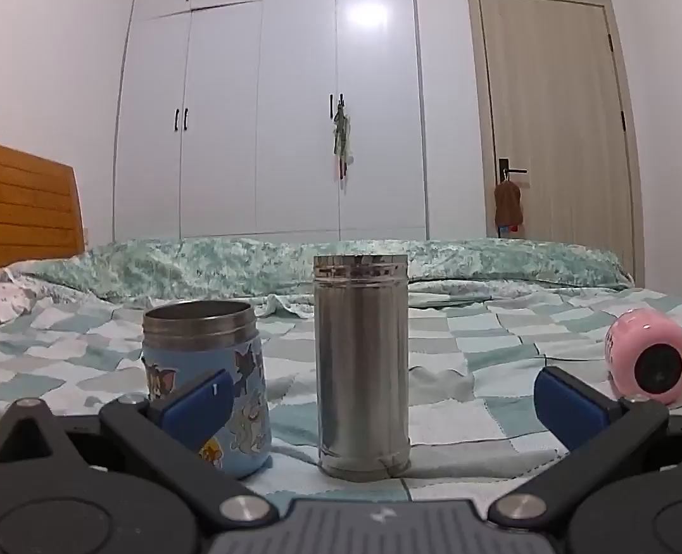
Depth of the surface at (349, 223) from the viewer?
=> It's about 2379 mm away.
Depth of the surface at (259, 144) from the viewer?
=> It's about 2407 mm away.
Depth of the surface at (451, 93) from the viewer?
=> It's about 2315 mm away.
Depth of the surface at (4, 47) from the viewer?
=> It's about 1458 mm away.
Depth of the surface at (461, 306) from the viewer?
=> It's about 1071 mm away.
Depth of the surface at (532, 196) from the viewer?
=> It's about 2300 mm away.
